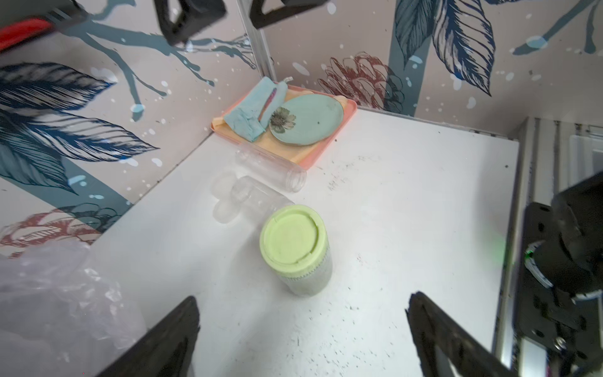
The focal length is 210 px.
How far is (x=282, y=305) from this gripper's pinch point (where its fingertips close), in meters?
0.270

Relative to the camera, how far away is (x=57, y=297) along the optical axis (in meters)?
0.156

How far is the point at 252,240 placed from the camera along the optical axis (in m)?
0.408

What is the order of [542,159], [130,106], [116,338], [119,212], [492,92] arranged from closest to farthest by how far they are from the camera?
1. [116,338]
2. [542,159]
3. [492,92]
4. [130,106]
5. [119,212]

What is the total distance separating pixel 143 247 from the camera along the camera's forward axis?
0.450 meters

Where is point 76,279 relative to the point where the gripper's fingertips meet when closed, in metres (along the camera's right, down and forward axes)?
(-0.176, 0.020, 0.071)

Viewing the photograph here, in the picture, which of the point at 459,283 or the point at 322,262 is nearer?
the point at 322,262

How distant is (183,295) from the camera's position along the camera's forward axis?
37.1 cm

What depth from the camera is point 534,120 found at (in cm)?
44.3

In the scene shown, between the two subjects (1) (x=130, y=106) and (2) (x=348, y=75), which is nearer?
(1) (x=130, y=106)

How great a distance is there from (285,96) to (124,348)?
0.631 m

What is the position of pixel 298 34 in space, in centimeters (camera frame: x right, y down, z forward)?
(-0.4, -40.9, 61.8)

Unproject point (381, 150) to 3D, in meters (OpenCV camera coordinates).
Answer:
(0.184, -0.072, 0.478)

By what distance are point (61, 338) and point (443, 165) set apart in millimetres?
553

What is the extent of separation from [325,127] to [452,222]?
1.070 ft

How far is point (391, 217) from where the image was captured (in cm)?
38.1

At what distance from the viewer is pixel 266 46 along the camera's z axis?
0.707m

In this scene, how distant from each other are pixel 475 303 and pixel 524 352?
5.8 cm

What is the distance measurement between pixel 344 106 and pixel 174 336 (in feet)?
1.883

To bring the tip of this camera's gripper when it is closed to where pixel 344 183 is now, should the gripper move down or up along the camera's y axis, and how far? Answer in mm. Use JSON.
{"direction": "up", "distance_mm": 52}

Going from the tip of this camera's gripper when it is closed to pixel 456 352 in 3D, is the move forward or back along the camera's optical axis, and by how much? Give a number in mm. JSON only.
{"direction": "back", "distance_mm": 28}

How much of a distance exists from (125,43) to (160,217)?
1.198 feet

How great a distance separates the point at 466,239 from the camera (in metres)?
0.336

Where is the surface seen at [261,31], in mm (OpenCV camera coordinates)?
(-124, -455, 673)

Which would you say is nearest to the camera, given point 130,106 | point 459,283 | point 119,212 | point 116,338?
point 116,338

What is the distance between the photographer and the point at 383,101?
613 mm

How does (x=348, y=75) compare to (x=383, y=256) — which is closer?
(x=383, y=256)
